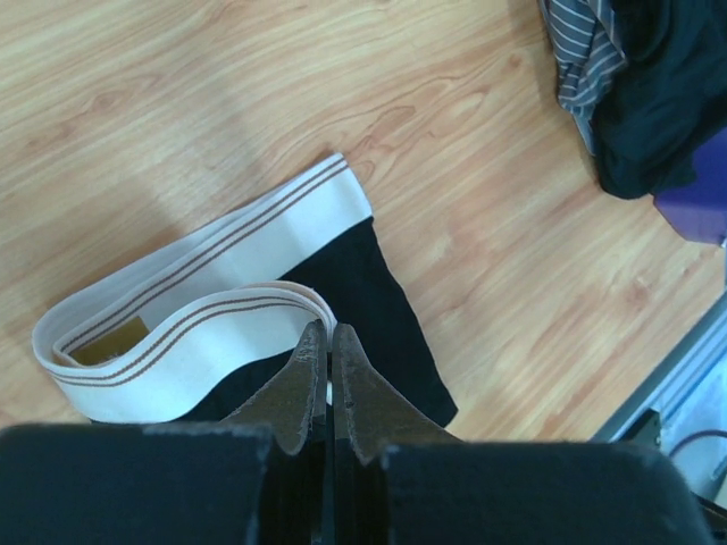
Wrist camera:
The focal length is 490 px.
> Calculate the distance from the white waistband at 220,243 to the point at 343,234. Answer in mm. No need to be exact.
Approximately 63 millimeters.
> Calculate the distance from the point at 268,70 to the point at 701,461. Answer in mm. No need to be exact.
Approximately 774 millimeters.
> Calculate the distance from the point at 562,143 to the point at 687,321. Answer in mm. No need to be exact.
Approximately 327 millimeters.
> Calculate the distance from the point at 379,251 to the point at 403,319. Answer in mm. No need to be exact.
Approximately 47 millimeters.
